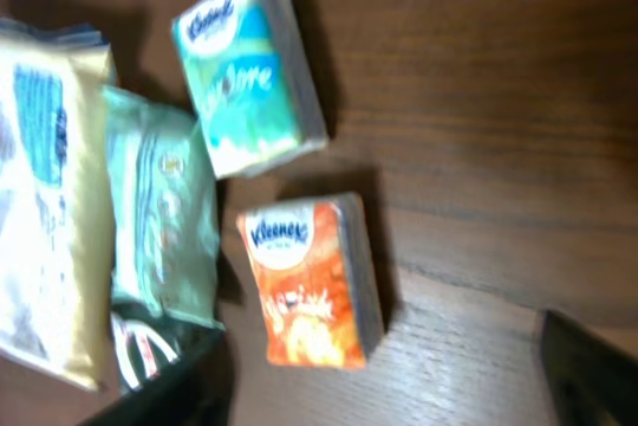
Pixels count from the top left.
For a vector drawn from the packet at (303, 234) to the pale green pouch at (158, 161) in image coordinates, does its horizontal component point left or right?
Left
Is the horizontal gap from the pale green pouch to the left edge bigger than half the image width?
No
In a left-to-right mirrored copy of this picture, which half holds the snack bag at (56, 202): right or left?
Right
